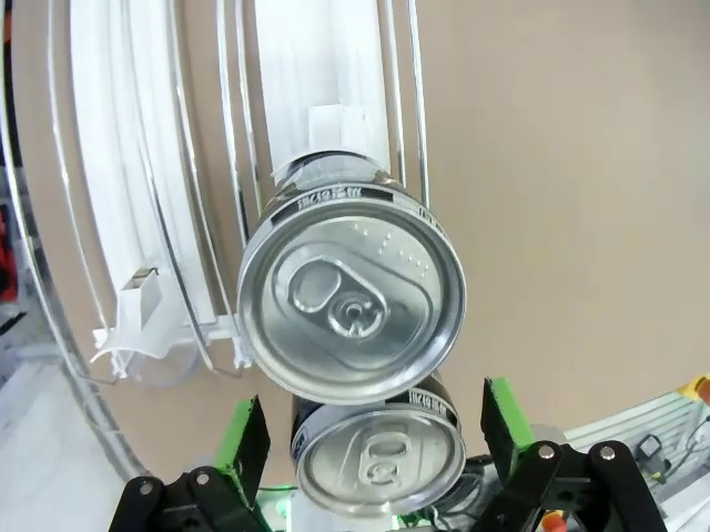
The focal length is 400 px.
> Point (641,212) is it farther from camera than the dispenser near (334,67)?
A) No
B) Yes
B
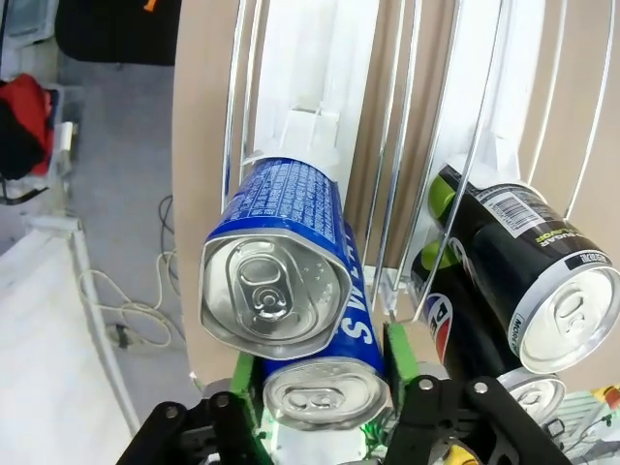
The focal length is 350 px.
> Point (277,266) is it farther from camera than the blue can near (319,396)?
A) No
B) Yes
A
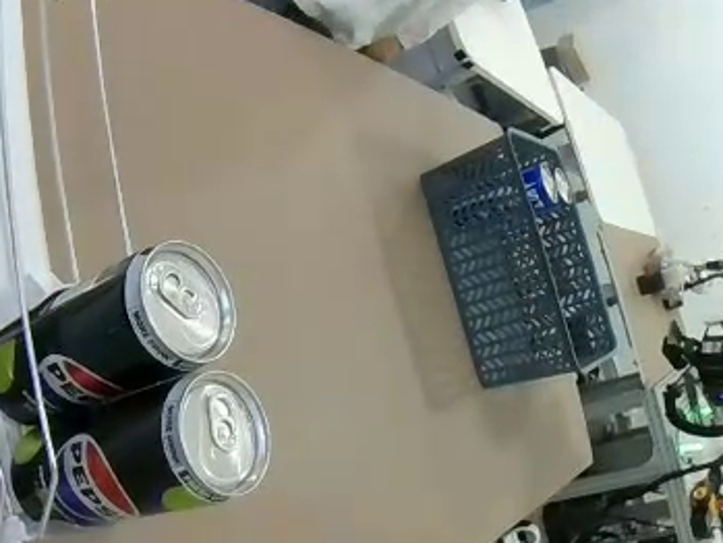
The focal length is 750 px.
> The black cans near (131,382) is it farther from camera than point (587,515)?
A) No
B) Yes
A
